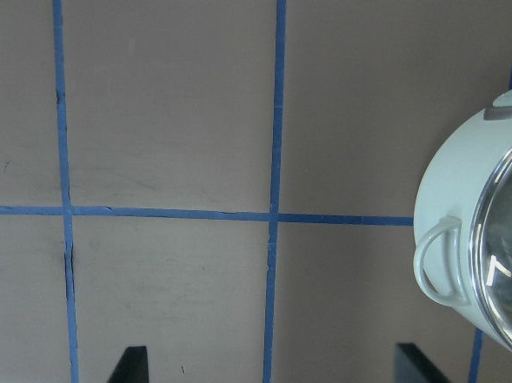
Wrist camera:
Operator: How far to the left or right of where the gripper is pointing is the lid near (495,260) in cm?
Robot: Right 20.2 centimetres.
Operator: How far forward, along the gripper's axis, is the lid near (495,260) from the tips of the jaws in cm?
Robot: 17.1 centimetres.
